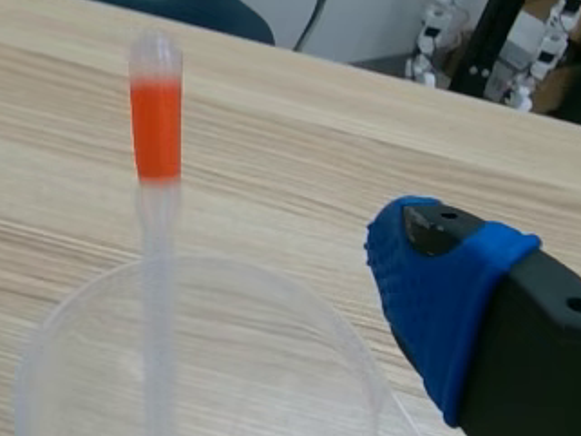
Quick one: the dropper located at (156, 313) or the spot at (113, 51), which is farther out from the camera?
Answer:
the spot at (113, 51)
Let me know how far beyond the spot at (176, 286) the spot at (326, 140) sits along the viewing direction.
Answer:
8.6 in
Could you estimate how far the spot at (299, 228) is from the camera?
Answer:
12.9 in
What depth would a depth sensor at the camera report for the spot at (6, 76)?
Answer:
13.9 in
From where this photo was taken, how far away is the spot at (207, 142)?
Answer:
14.1 in
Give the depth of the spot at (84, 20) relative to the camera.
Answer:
16.3 in
